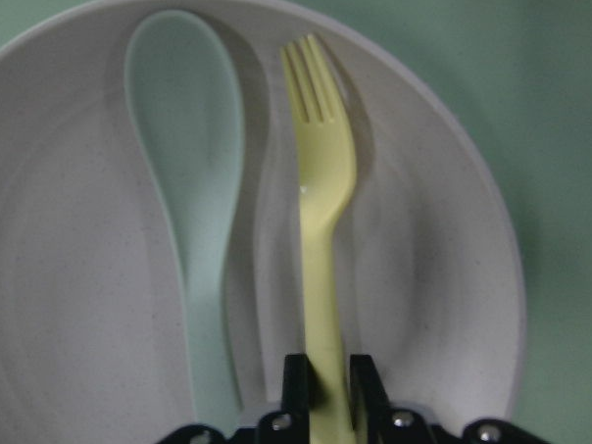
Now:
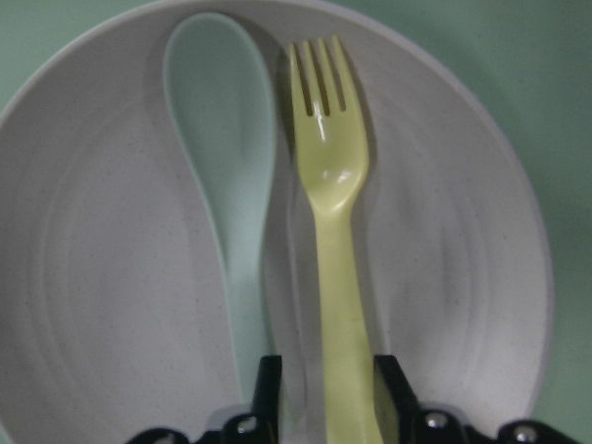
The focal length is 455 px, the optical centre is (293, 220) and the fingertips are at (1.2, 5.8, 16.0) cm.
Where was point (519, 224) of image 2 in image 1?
[494, 251]
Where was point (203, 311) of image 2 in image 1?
[159, 327]
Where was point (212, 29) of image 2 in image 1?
[178, 29]
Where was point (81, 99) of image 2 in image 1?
[34, 95]
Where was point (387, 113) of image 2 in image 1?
[363, 128]
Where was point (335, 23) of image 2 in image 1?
[312, 30]
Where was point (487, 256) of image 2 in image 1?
[460, 281]
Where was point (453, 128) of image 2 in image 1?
[430, 148]
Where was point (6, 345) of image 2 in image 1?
out of view
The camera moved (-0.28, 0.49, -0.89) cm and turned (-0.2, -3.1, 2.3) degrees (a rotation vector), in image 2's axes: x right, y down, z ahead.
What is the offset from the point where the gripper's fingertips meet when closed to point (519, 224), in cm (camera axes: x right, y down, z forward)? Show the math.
In image 1: (494, 251)
Lens distortion: small
Without the rotation = (494, 251) rotated by (0.2, 3.1, -2.3) degrees = (525, 241)
Disparity in y = 241 - 224 = 17 px
Pixels from centre = 241 - 220 = 21 px
Depth = (focal length × move down - pixels from centre × move ahead) / disparity = (455 × 0.49 - 21 × (-0.89)) / 17 = (222.95 - (-18.69)) / 17 = 241.64 / 17 = 14.2 cm
Right of the camera = (x - centre x) × depth / focal length = (519 - 293) × 14.2 / 455 = 7.1 cm
Down from the camera = (y - centre y) × depth / focal length = (224 - 220) × 14.2 / 455 = 0.1 cm
From the fingertips = (right, down, depth) - fingertips = (7.1, 0.1, 14.2) - (1.2, 5.8, 16.0) = (5.9, -5.7, -1.8) cm
Would closing now pinch that exact spot? no
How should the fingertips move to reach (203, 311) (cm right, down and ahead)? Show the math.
In image 1: (159, 327)
Lens distortion: small
Without the rotation = (159, 327) rotated by (0.2, 3.1, -2.3) degrees = (190, 329)
Disparity in y = 329 - 311 = 18 px
Pixels from centre = 329 - 220 = 109 px
Depth = (focal length × move down - pixels from centre × move ahead) / disparity = (455 × 0.49 - 109 × (-0.89)) / 18 = (222.95 - (-97.01)) / 18 = 319.96 / 18 = 17.8 cm
Right of the camera = (x - centre x) × depth / focal length = (203 - 293) × 17.8 / 455 = -3.5 cm
Down from the camera = (y - centre y) × depth / focal length = (311 - 220) × 17.8 / 455 = 3.6 cm
From the fingertips = (right, down, depth) - fingertips = (-3.5, 3.6, 17.8) - (1.2, 5.8, 16.0) = (-4.7, -2.2, 1.8) cm
Would closing now pinch that exact spot? no
